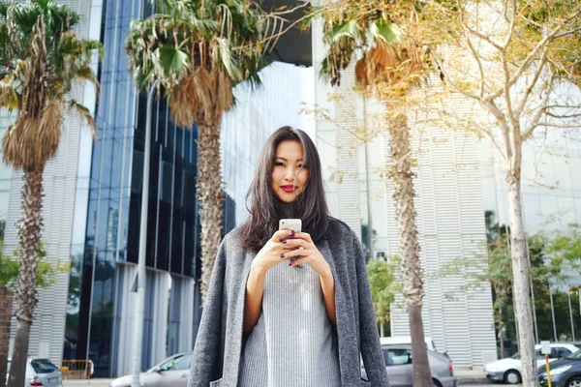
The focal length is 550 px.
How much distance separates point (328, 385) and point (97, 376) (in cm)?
2497

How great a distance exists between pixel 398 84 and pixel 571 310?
16.8 metres

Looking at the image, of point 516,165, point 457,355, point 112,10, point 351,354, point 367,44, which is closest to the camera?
point 351,354

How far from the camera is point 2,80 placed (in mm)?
13719

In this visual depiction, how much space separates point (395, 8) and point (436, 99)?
5.89ft

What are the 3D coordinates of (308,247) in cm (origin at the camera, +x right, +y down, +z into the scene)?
(5, 16, 162)

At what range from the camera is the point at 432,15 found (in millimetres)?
8664

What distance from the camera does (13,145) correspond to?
1356 cm

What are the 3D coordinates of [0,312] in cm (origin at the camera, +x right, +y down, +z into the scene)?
(-480, 198, 909)

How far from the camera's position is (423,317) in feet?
74.7

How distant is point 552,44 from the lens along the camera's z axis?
8953mm

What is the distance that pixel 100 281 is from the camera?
24.4 metres

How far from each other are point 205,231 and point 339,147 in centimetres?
385

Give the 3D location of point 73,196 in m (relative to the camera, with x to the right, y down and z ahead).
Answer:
(-9.75, 0.15, 24.61)

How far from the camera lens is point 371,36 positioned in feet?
41.4

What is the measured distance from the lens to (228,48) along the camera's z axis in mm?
12828

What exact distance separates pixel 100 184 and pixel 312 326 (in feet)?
82.6

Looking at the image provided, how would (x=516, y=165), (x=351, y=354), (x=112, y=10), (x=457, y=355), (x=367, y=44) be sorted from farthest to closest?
(x=112, y=10) → (x=457, y=355) → (x=367, y=44) → (x=516, y=165) → (x=351, y=354)

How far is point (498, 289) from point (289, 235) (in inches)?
901

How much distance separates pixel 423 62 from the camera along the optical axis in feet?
34.0

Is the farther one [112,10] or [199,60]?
[112,10]

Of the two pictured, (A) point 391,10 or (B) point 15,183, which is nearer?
(A) point 391,10

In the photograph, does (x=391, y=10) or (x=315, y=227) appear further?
(x=391, y=10)
